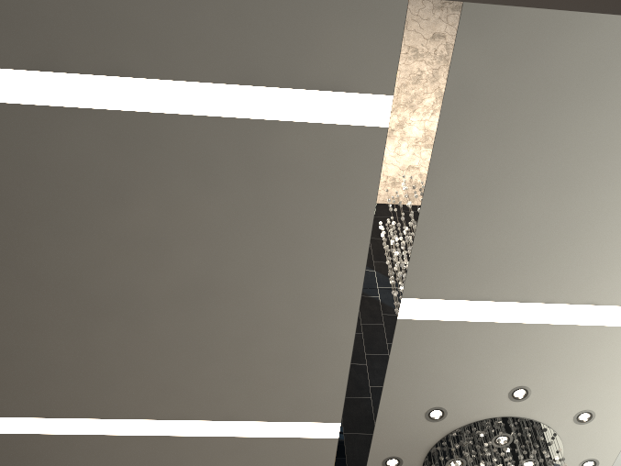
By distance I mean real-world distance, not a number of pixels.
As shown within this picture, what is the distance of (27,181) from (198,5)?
5.04ft

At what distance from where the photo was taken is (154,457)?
667 centimetres

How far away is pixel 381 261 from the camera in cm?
558

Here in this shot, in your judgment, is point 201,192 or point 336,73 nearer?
point 336,73

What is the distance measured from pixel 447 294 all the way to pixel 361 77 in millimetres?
1759

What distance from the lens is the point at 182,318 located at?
579 cm

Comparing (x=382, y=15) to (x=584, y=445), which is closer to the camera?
(x=382, y=15)

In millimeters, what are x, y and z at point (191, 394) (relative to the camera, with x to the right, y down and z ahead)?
(-959, 1280, 6248)

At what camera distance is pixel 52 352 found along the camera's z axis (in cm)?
592

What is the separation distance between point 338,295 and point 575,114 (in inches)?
77.1

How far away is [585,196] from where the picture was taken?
535 cm

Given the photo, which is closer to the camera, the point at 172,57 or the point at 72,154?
the point at 172,57

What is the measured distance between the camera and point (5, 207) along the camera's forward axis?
17.1 ft

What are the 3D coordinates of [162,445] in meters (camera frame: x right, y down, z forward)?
(-1.27, 1.79, 6.59)

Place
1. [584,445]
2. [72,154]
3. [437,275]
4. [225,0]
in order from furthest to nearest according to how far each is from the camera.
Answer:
1. [584,445]
2. [437,275]
3. [72,154]
4. [225,0]

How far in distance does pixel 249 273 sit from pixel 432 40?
1933mm

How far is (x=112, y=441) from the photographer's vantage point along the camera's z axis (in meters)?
6.53

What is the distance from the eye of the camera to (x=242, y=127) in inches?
196

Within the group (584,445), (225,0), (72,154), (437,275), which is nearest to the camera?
(225,0)

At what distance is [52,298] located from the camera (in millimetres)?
5634

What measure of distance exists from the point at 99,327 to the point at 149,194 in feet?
3.98

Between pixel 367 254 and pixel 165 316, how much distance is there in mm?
1527

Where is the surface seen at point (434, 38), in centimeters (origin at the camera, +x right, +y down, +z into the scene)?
(69, -105, 472)
